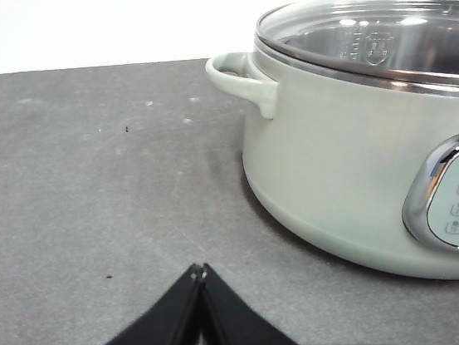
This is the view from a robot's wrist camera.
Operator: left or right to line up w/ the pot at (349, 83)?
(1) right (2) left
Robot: 1
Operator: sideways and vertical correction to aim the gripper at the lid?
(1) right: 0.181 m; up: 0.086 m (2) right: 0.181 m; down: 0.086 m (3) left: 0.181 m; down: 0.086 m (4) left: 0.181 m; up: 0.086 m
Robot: 1
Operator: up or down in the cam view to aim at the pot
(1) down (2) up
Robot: 2
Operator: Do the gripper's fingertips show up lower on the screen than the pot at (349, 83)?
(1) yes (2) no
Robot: 1
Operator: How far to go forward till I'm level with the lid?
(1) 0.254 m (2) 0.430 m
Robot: 1
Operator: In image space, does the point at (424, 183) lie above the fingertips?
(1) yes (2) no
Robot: 1
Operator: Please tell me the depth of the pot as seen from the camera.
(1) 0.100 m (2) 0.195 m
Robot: 2
